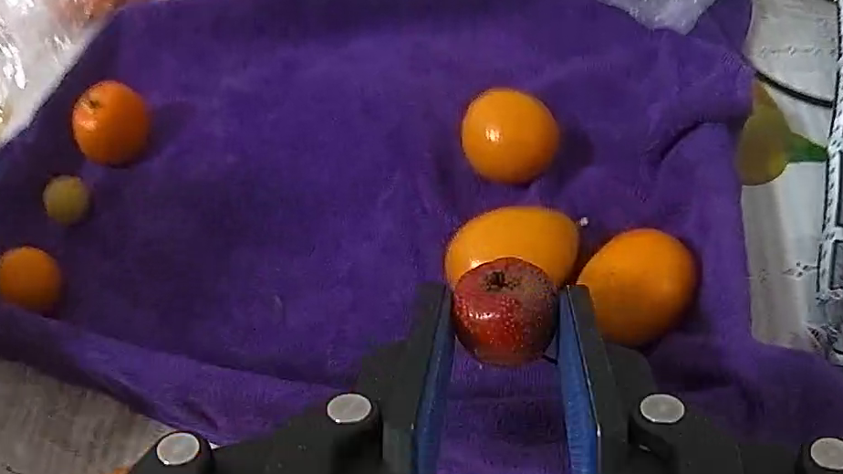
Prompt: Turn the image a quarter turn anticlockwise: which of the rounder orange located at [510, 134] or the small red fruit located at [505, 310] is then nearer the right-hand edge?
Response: The small red fruit.

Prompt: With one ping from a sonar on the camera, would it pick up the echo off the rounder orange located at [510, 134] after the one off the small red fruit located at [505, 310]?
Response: Yes.

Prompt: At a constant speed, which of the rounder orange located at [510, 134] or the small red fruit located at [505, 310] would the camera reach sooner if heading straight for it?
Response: The small red fruit.

